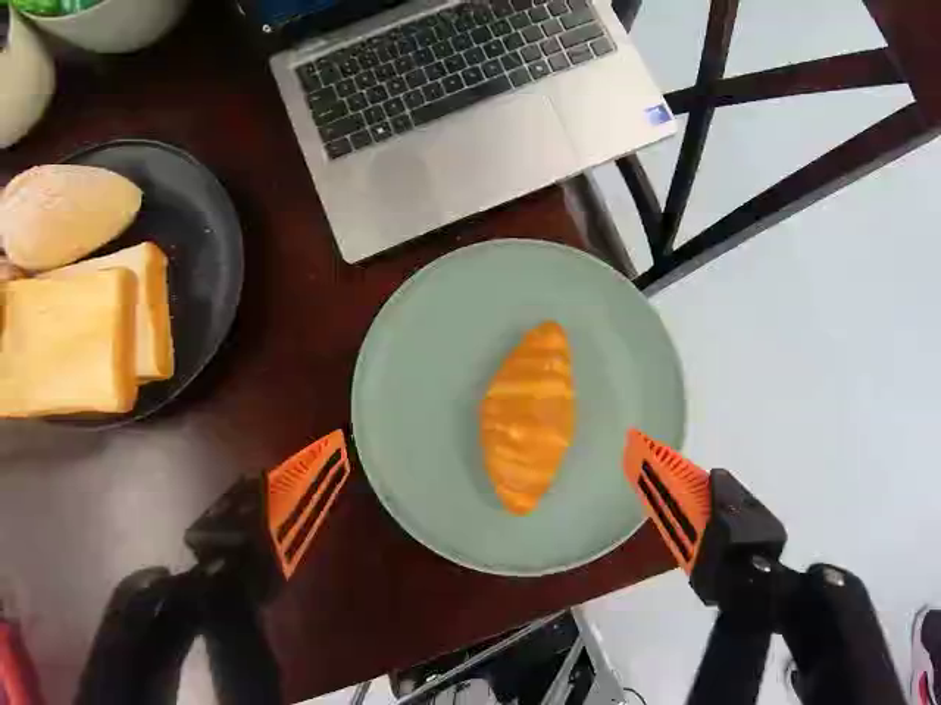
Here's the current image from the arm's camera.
Along its longest axis, the croissant at 530,419 measures 13.1 cm.
The croissant at 530,419 has a width of 6.6 cm.
The distance from the camera to the table at 360,619 comes out to 26.3 cm.
